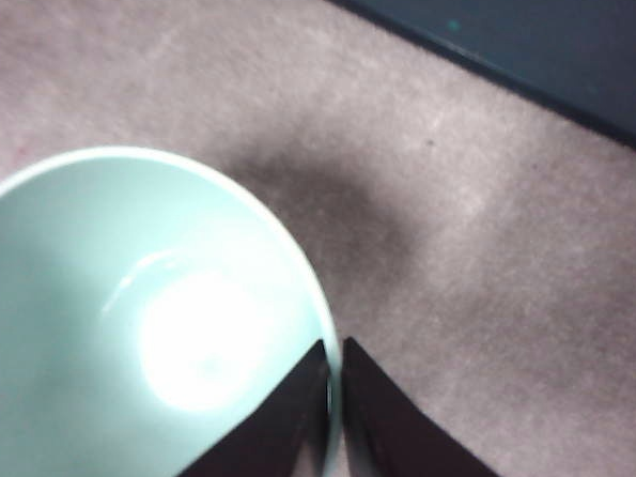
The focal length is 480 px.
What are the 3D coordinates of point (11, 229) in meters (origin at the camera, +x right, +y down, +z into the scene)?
(-0.084, -0.002, 0.136)

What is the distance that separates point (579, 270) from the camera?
14.8cm

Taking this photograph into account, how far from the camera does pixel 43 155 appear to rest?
7.67 inches

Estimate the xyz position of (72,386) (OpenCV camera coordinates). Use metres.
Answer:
(-0.081, 0.049, 0.163)

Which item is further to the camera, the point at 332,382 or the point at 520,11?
the point at 520,11

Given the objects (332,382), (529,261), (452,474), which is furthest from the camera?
(529,261)

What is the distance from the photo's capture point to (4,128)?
200 millimetres

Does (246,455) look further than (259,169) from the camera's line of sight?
No

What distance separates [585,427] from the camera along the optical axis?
0.471 ft

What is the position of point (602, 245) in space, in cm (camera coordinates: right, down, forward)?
(8.8, 0.2, 14.8)

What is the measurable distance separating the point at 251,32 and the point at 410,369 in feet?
0.439

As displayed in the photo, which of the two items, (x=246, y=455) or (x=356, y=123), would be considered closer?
(x=246, y=455)

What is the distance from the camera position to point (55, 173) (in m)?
0.127

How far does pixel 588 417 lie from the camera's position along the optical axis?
0.471 ft

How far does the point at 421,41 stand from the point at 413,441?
13.4 cm

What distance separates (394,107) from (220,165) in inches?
2.60

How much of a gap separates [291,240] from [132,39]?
0.128 m

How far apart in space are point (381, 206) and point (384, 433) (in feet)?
0.316

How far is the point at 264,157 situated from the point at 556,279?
0.348ft

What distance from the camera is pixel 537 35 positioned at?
155 mm

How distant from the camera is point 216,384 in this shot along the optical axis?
170 millimetres

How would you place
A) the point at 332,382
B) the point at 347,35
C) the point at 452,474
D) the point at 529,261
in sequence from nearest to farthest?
the point at 452,474 < the point at 332,382 < the point at 529,261 < the point at 347,35

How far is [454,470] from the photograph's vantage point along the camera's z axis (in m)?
0.068
